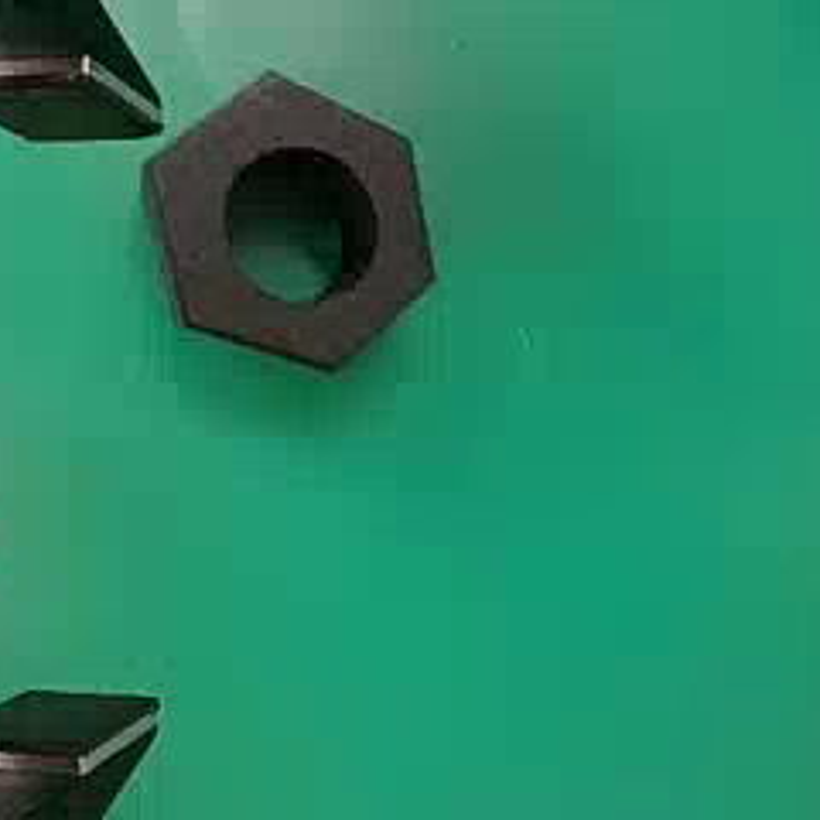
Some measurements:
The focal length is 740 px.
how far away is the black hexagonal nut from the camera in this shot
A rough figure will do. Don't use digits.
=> Two hundred forty millimetres
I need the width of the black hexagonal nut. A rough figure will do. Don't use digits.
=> Ninety-eight millimetres
